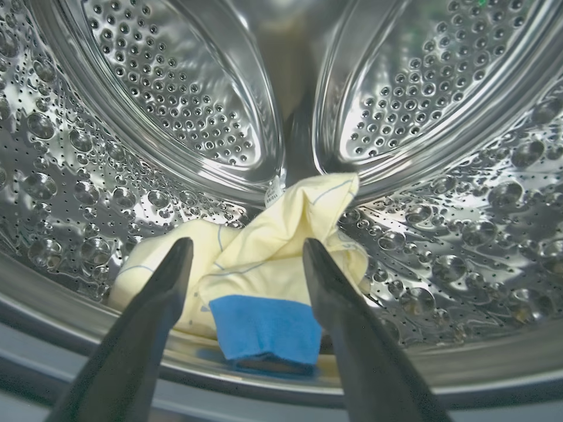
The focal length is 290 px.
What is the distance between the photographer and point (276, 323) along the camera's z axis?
0.153 meters

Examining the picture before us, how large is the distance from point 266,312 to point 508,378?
0.344 feet

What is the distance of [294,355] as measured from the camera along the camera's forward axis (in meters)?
0.149

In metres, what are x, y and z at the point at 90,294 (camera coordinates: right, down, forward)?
(-0.109, 0.049, 0.154)

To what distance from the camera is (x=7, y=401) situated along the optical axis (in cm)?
10.0

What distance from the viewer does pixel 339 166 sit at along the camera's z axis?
33.9cm

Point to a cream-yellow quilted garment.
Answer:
[277,245]

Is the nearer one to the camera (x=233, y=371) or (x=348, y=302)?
(x=348, y=302)

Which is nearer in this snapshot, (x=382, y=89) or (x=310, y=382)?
(x=310, y=382)

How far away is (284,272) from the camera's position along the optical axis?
16.2 cm

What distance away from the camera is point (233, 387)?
0.142m

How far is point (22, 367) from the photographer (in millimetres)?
109

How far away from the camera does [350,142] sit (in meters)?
0.329

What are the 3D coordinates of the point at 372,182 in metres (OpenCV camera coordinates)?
(0.102, -0.032, 0.338)

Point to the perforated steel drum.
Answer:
(48, 176)

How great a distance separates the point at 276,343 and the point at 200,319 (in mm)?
46

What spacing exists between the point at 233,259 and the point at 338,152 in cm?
21.0

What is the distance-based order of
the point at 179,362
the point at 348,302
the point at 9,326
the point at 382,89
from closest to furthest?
the point at 348,302 < the point at 9,326 < the point at 179,362 < the point at 382,89

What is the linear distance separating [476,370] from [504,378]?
0.034 feet
